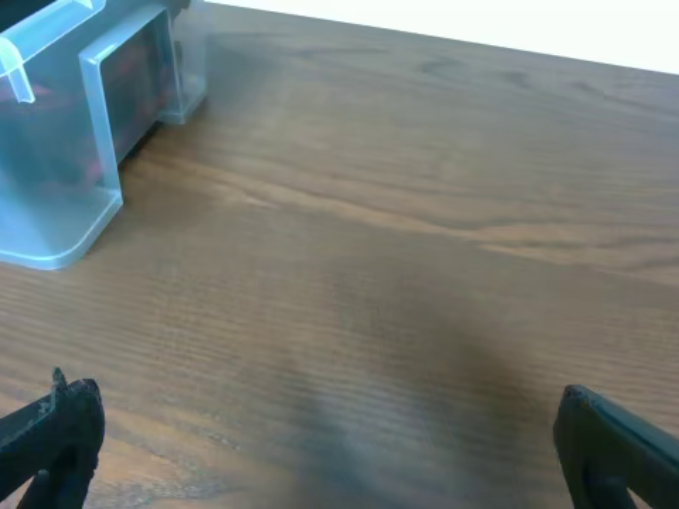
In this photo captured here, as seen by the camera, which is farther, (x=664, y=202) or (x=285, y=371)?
(x=664, y=202)

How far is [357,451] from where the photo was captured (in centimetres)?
21.7

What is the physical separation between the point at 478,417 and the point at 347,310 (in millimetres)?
91

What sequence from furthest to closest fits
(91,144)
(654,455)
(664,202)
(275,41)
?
(275,41) > (664,202) > (91,144) > (654,455)

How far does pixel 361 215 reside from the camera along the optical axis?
32.7cm

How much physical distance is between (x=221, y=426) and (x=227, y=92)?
1.036ft

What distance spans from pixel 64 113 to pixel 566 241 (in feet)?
1.073

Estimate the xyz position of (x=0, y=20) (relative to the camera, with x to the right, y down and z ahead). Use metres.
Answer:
(-0.193, -0.133, 0.253)

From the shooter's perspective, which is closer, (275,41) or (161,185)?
(161,185)

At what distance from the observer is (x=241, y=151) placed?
1.201 ft

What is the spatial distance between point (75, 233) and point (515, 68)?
0.464m

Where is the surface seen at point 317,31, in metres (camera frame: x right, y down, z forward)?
(-0.026, -0.260, 0.533)

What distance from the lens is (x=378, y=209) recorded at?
33.2cm

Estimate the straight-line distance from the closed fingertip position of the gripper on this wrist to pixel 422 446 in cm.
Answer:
14.5

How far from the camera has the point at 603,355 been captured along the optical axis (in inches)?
10.44

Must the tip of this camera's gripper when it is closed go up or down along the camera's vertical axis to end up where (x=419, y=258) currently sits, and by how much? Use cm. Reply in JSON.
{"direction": "up", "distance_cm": 3.2}

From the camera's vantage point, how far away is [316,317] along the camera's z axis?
0.266 m

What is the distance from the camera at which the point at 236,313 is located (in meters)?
0.263

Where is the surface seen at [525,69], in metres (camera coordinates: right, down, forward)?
(0.203, -0.202, 0.504)

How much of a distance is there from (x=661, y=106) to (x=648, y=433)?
0.515 meters

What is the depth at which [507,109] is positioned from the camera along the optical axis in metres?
0.445

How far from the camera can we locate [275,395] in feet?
0.762

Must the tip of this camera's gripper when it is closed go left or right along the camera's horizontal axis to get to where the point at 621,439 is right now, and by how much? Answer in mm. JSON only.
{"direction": "right", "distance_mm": 50}

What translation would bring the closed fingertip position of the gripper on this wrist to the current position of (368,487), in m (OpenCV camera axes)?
(0.016, 0.070, 0.112)

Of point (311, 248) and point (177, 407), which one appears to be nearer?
point (177, 407)

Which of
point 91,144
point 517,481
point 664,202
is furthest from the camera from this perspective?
point 664,202

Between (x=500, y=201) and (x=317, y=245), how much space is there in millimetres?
148
